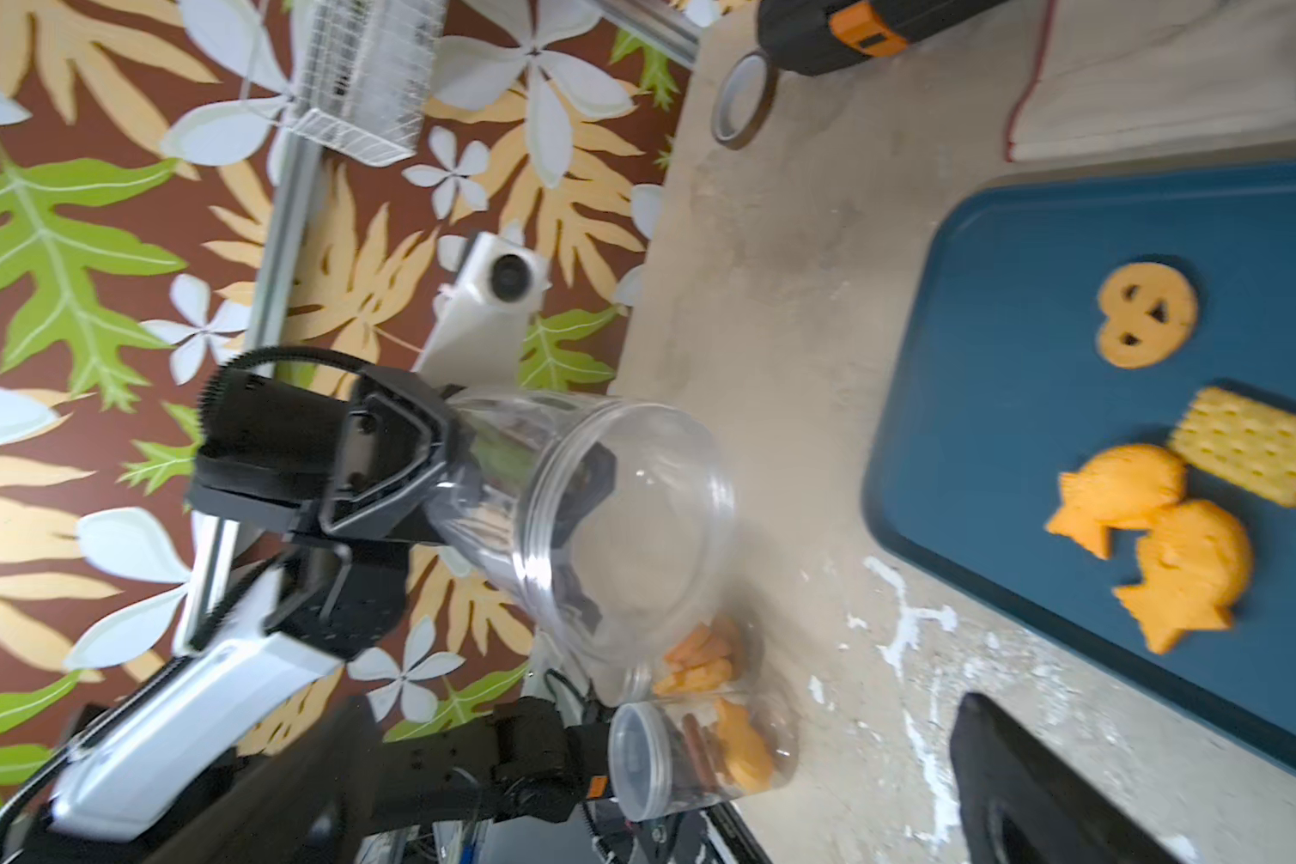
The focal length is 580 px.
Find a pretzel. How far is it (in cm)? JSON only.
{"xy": [1146, 312], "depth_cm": 27.9}
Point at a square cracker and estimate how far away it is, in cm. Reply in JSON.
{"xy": [1258, 445], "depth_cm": 23.7}
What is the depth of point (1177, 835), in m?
0.246
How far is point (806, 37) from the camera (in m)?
0.469
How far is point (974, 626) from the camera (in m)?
0.332
